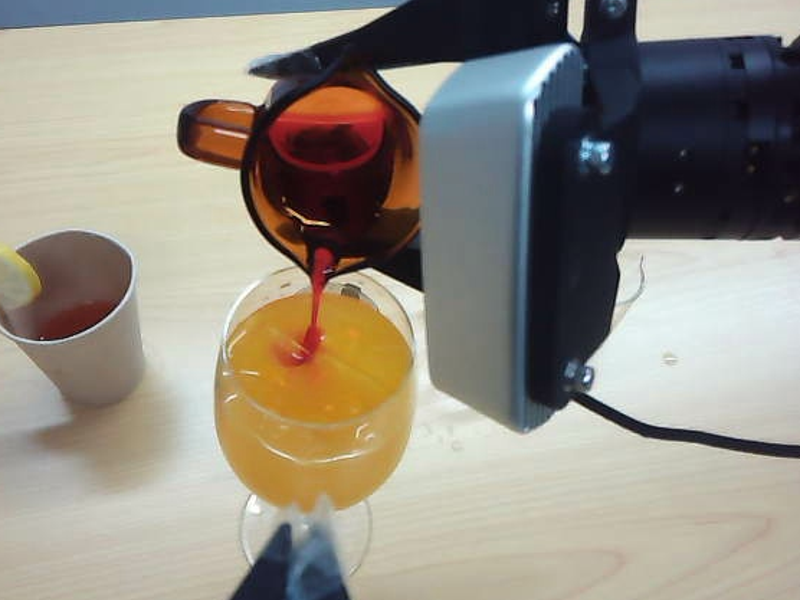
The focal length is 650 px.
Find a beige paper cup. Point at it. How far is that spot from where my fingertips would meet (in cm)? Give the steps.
Where the fingertips would meet: at (298, 551), depth ≈ 9.5 cm
Beige paper cup: at (85, 269), depth ≈ 39.0 cm
Ahead = object depth - fingertip depth = 39.0 - 9.5 = 29.5 cm
Right of the fingertips ≈ -15.5 cm
Down from the fingertips ≈ -5.0 cm
Straight-line distance = √(ahead² + right² + down²) = √(29.5² + (-15.5)² + (-5.0)²) = 33.7 cm
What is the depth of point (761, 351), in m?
0.479
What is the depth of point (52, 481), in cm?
38.0
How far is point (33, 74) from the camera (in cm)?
59.3
